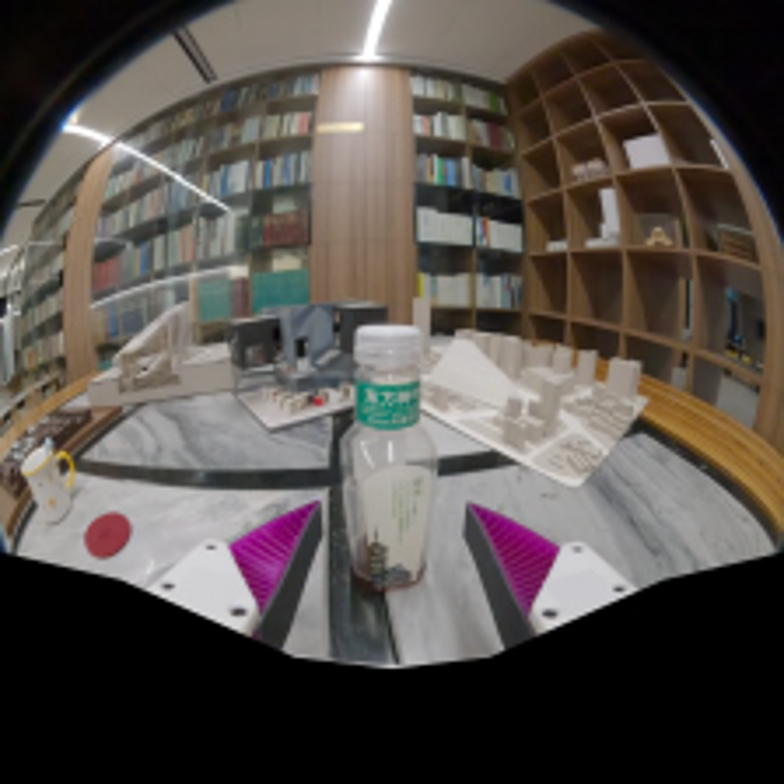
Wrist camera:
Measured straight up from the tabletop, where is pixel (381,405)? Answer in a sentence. It's 0.164 metres up.
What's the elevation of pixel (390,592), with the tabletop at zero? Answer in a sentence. It's 0.000 metres up.
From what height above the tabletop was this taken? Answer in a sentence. The camera is at 0.228 metres.
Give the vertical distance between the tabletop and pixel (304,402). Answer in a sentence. It's 0.022 metres up.
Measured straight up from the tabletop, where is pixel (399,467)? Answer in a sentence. It's 0.130 metres up.
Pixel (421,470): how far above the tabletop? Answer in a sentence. It's 0.125 metres up.
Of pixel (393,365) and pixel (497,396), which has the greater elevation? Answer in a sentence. It's pixel (393,365).
